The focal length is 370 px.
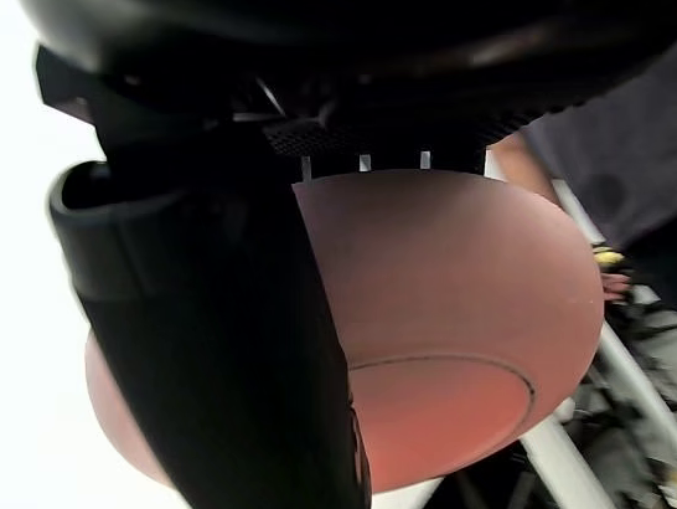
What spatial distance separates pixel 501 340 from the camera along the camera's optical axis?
0.321ft

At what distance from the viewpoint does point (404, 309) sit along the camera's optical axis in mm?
91

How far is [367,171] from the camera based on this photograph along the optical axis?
0.093m

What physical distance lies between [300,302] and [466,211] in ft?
0.177

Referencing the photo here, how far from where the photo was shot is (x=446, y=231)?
9.3 cm

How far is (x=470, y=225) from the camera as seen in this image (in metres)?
0.094

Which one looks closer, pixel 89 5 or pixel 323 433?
pixel 89 5

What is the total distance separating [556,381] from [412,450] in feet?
0.173

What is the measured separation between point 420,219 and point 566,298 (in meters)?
0.053

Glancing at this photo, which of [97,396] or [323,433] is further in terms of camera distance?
[97,396]

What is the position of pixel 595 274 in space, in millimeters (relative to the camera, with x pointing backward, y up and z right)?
(-113, -6, 82)

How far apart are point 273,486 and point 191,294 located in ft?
0.126

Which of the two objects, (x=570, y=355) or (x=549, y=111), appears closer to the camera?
(x=549, y=111)

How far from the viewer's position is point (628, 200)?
0.574 meters

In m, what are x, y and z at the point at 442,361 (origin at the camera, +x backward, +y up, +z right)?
(-0.099, -0.029, 0.028)

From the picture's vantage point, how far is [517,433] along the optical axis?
0.438ft

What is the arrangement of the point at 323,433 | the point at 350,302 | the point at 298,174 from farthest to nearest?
the point at 298,174
the point at 350,302
the point at 323,433

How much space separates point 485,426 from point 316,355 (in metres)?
0.089

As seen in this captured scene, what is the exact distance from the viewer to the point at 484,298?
95 millimetres

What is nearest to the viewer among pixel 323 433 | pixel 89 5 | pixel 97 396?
pixel 89 5

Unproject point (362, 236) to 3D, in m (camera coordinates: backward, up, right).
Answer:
(-0.090, 0.004, 0.006)

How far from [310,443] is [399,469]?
8.2cm

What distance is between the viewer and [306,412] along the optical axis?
0.064 meters
